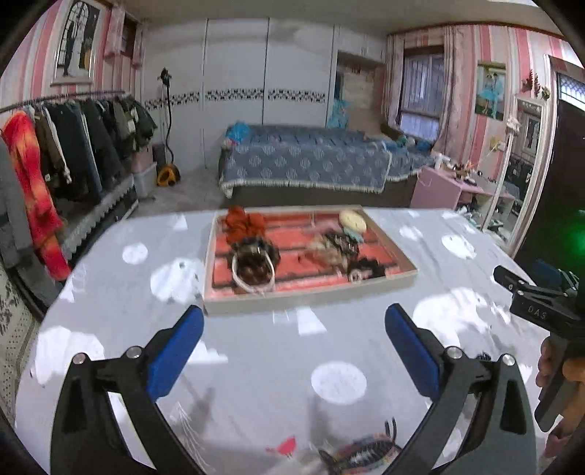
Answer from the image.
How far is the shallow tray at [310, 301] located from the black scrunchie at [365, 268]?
12.1 cm.
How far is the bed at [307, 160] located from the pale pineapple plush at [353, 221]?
125.2 cm.
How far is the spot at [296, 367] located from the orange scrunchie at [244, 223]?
28.5 cm.
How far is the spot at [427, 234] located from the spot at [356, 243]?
21.6 cm.
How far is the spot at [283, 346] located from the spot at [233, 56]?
368.5 cm.
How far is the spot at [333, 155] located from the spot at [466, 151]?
178.8 cm.
